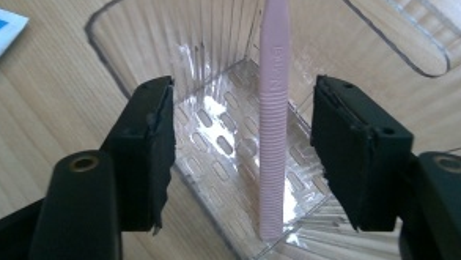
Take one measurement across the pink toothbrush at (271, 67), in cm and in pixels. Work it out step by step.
Physical size ≈ 1.1 cm
Edges: (259, 67), (288, 67)
Size in the image = 288 - 259 = 29 px
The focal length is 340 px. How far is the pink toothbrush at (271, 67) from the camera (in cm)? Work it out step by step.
Distance = focal length · physical size / size in the image = 340 · 1.1 / 29 = 12.9 cm
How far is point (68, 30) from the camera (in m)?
0.228
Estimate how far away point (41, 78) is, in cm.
21.5
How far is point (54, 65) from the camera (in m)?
0.218
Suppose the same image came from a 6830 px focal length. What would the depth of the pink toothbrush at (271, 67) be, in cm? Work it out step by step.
Distance = focal length · physical size / size in the image = 6830 · 1.1 / 29 = 259.1 cm
